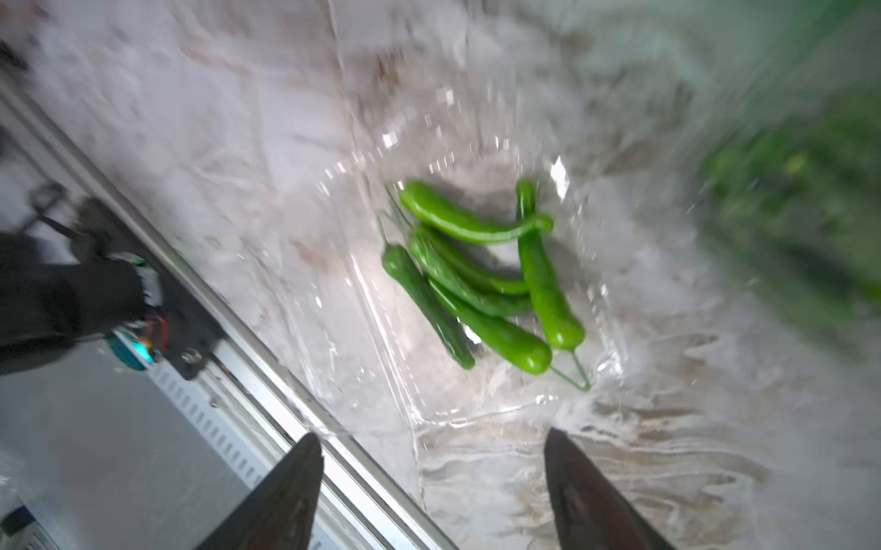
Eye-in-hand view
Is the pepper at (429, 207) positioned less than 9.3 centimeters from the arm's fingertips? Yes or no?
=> No
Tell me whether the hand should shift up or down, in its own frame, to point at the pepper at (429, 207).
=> Up
